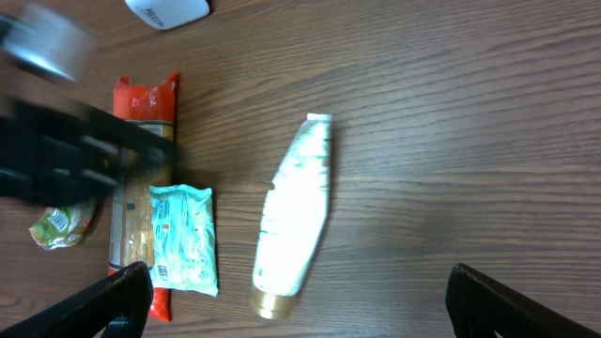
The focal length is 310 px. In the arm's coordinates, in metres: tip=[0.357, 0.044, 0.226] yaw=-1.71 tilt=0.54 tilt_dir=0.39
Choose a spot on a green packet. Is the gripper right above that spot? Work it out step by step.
Green packet: at (59, 230)
Where the gripper would land: (363, 207)
Offset right in the picture: about -0.395 m
Offset up in the picture: about -0.041 m
Picture right, in the arm's axes = (cos(yaw), sin(yaw)) = (cos(-1.71), sin(-1.71)) = (-0.139, -0.990)
Picture up, in the arm's axes = (-sin(yaw), cos(yaw)) = (0.990, -0.139)
Move = offset right * picture right + offset up * picture up = -0.395 * (-0.139, -0.990) + (-0.041) * (0.990, -0.139) = (0.014, 0.397) m
Target = tip + move = (0.357, 0.044) + (0.014, 0.397) = (0.371, 0.441) m
Distance to move = sqrt(0.014^2 + 0.397^2) = 0.397 m
Lined up (within 0.02 m)? 0.397 >= 0.02, so no
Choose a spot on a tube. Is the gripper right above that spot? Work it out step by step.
Tube: at (295, 209)
Where the gripper would land: (363, 207)
Offset right in the picture: about -0.064 m
Offset up in the picture: about -0.001 m
Picture right, in the arm's axes = (cos(yaw), sin(yaw)) = (cos(-1.71), sin(-1.71)) = (-0.139, -0.990)
Picture up, in the arm's axes = (-sin(yaw), cos(yaw)) = (0.990, -0.139)
Move = offset right * picture right + offset up * picture up = -0.064 * (-0.139, -0.990) + (-0.001) * (0.990, -0.139) = (0.008, 0.063) m
Target = tip + move = (0.357, 0.044) + (0.008, 0.063) = (0.365, 0.107) m
Distance to move = sqrt(0.008^2 + 0.063^2) = 0.064 m
Lined up (within 0.02 m)? 0.064 >= 0.02, so no
